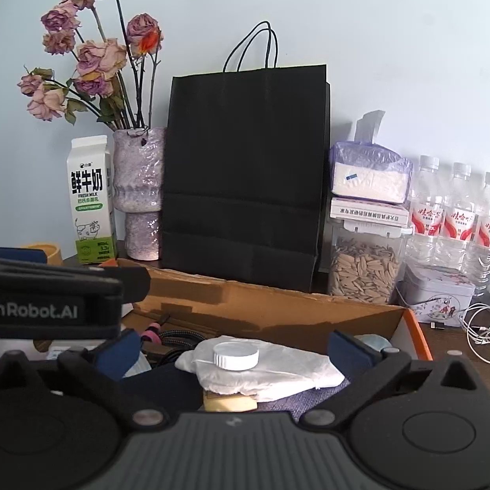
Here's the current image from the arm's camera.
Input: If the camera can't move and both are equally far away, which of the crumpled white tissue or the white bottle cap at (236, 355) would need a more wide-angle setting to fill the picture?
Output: the crumpled white tissue
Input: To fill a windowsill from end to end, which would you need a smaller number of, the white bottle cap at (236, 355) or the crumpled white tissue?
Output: the crumpled white tissue
